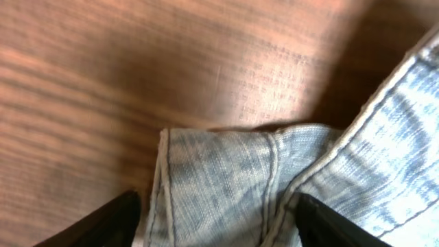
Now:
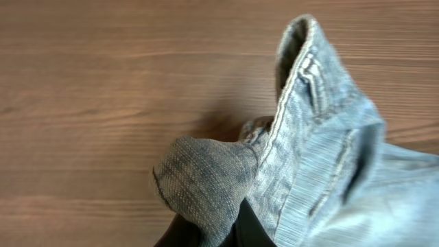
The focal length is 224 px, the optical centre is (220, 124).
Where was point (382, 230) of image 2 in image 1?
out of view
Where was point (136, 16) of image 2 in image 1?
out of view
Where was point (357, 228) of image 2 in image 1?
out of view
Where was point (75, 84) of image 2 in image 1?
out of view
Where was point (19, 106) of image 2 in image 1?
out of view
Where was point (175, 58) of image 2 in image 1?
out of view
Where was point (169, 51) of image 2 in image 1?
out of view
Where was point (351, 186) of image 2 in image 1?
out of view
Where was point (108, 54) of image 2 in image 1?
out of view
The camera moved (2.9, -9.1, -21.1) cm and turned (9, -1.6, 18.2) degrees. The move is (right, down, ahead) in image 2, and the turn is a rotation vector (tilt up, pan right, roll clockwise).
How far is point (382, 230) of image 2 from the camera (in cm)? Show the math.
Same point in image 1: out of view, so can't triangulate
Depth: about 31.5 cm
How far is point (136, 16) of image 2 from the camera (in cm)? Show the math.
Same point in image 1: out of view, so can't triangulate
Depth: about 32.7 cm
